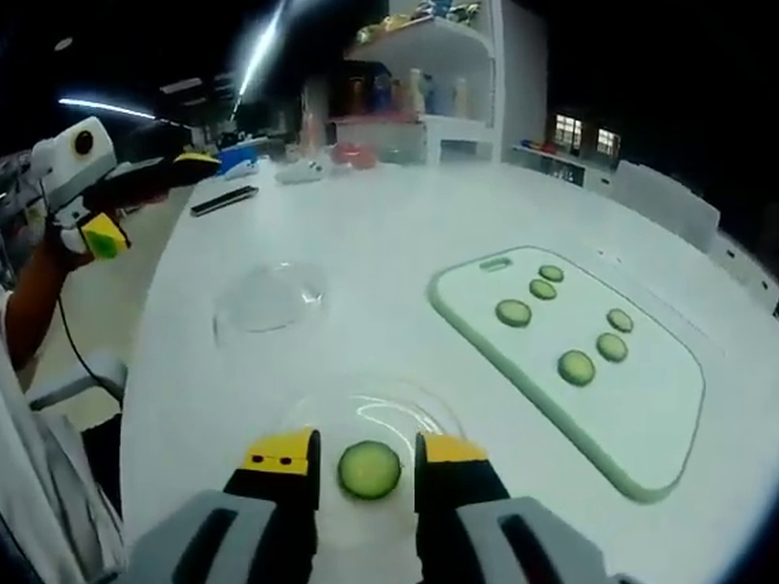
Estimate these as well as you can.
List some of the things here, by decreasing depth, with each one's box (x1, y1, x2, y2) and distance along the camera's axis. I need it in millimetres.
1. plastic bottle: [454, 77, 469, 119]; 848 mm
2. plastic bottle: [409, 68, 425, 115]; 799 mm
3. green cucumber slice: [539, 266, 564, 282]; 268 mm
4. green cucumber slice: [530, 279, 557, 301]; 244 mm
5. green cucumber slice: [496, 299, 531, 328]; 213 mm
6. green cucumber slice: [596, 333, 629, 363]; 172 mm
7. clear glass plate: [282, 377, 463, 549]; 161 mm
8. green cucumber slice: [558, 350, 596, 386]; 160 mm
9. green cucumber slice: [337, 440, 401, 500]; 123 mm

